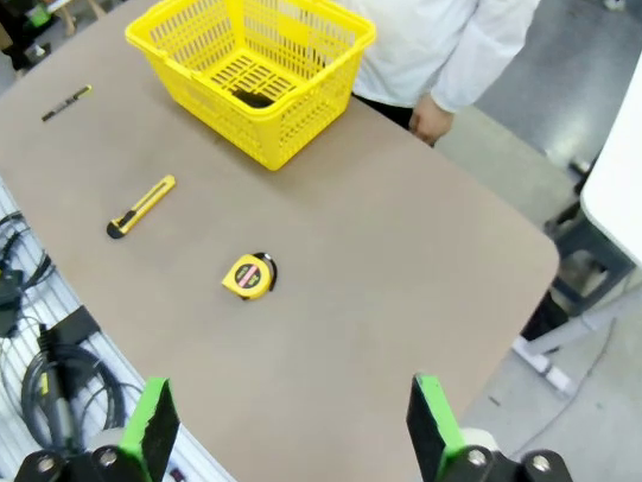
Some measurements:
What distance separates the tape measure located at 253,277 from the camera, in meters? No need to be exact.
approx. 0.61 m
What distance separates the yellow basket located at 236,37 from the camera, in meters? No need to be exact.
approx. 0.79 m
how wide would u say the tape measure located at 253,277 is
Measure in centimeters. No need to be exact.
approx. 7 cm
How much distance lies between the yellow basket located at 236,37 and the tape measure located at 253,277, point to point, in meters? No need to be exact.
approx. 0.51 m
